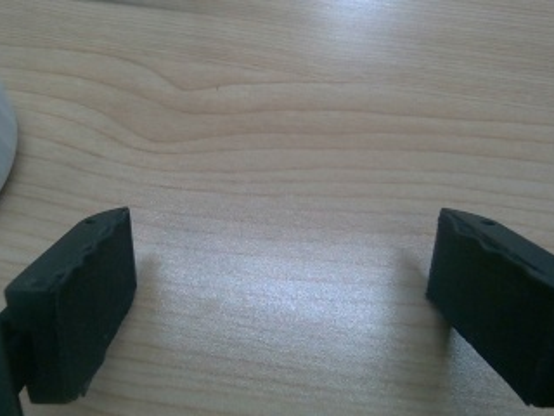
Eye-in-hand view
what depth is the spot at (227,399) at
Use centimeters. Roughly is fine.
Answer: Roughly 9 cm
What's the distance between the spot at (227,399) and the spot at (490,45) in centimeters? Roughly is fine.
Answer: Roughly 17 cm
Taking depth into account, what's the distance between the spot at (160,141) and the spot at (438,366) in centimeters? Roughly is fine.
Answer: Roughly 11 cm
